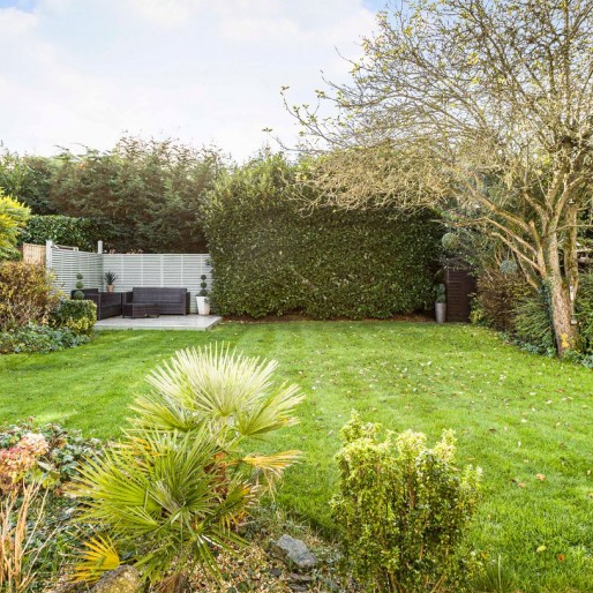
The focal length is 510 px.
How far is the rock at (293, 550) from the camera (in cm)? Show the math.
Opposite edges: (275, 540), (314, 568)
Actual size ≈ 22.3 cm
Size in pixels = sqrt((314 - 275)^2 + (568 - 540)^2) = 48 px
Distance from the camera = focal length * actual size / size in pixels = 510 * 22.3 / 48 = 236.9 cm
